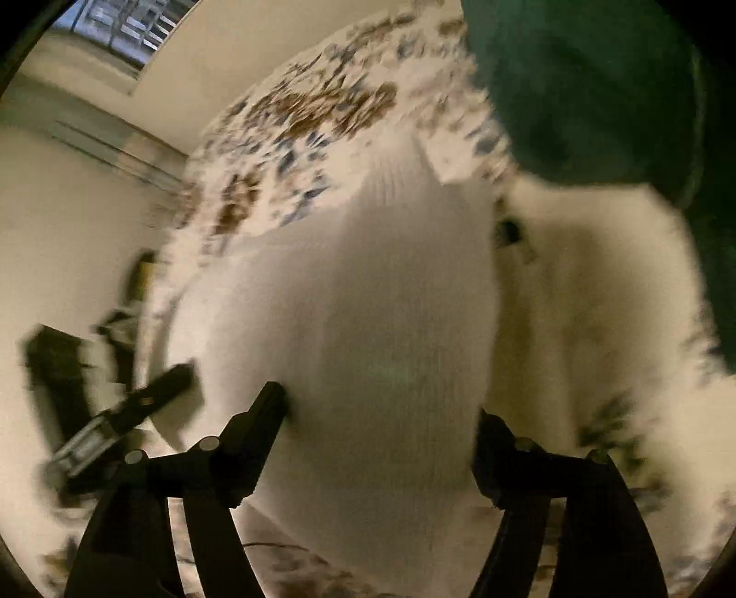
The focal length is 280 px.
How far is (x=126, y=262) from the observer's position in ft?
4.081

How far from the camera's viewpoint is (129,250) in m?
1.258

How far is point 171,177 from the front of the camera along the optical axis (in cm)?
119.1

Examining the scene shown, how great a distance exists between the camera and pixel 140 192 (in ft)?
3.783

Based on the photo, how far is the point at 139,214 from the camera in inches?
50.62

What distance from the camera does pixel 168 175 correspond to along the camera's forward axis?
1169 mm

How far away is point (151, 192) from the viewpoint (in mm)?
1171

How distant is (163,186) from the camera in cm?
116.3

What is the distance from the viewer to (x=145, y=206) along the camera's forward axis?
129.0 centimetres

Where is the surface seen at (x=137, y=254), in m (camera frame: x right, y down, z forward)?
(-1.427, -0.340, 1.306)
